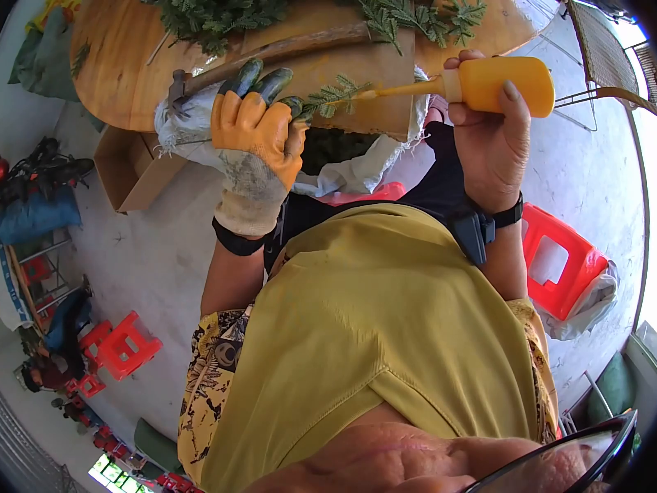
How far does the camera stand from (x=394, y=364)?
17.7cm

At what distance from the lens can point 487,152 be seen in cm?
18.7

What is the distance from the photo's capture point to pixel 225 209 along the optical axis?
0.259 m

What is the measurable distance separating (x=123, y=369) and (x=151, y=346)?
373mm

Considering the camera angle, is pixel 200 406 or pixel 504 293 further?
pixel 504 293

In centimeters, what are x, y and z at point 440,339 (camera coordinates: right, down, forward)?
(9.7, 8.0, 19.3)

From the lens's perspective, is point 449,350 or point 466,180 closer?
point 449,350

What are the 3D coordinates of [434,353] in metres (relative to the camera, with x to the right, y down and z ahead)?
(0.088, 0.089, 0.184)

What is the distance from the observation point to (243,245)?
10.89 inches

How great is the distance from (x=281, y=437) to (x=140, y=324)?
6.978ft

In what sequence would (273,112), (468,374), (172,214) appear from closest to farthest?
(468,374) < (273,112) < (172,214)

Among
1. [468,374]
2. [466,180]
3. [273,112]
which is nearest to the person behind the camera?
[468,374]

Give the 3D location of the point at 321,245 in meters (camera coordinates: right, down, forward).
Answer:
(-0.009, -0.002, 0.330)

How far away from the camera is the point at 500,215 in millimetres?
215

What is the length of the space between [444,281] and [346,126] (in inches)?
7.99

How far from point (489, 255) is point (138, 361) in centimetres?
234.8

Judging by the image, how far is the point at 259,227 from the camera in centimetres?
26.4

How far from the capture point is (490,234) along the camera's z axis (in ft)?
0.732

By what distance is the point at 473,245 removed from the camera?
8.98 inches

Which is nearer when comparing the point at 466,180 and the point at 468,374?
the point at 468,374

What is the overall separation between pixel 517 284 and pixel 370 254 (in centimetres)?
19.8

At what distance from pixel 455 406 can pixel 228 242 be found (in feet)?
0.924

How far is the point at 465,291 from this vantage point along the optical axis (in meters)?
0.225
